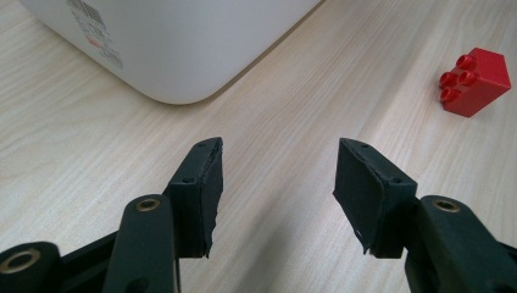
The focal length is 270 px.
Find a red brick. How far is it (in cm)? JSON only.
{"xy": [476, 82], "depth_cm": 16.2}
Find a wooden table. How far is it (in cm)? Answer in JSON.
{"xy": [74, 151], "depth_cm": 14.3}
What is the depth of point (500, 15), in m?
0.258
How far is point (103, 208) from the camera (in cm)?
13.0
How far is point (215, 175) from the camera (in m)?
0.089
